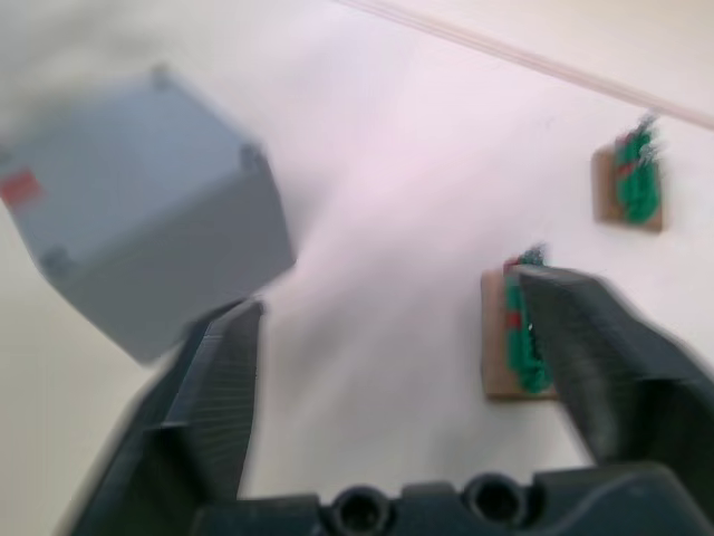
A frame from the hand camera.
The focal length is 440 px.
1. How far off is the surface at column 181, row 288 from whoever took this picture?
Looks like 14.4cm.
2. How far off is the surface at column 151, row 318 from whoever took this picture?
Looks like 14.4cm.
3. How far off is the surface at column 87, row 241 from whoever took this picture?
Looks like 11.7cm.
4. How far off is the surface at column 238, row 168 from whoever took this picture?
Looks like 13.5cm.
